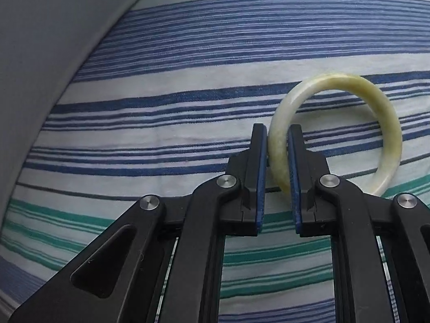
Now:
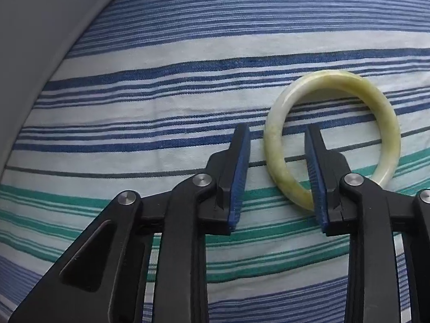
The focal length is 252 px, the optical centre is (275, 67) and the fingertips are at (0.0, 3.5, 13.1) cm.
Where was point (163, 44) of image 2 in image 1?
[165, 72]
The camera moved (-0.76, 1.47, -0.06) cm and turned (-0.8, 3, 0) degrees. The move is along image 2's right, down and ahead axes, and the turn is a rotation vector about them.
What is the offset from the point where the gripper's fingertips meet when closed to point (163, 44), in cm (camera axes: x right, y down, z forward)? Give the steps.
Same point in image 1: (165, 72)
Lens distortion: small
Corrected for the turn = (165, 72) rotated by (0.8, -3, 0) degrees = (149, 69)
Shift in y = 69 - 44 = 25 px
Pixels from centre = 69 - 67 = 2 px
Depth = (focal length * move down - pixels from centre * move ahead) / shift = (252 * 1.47 - 2 * (-0.06)) / 25 = (370.44 - (-0.12)) / 25 = 370.56 / 25 = 14.8 cm
Right of the camera ≈ -7.1 cm
Down from the camera ≈ -1.5 cm
From the fingertips = (right, down, depth) - fingertips = (-7.1, -1.5, 14.8) - (0.0, 3.5, 13.1) = (-7.1, -5.0, 1.7) cm
Would closing now pinch that exact spot? no
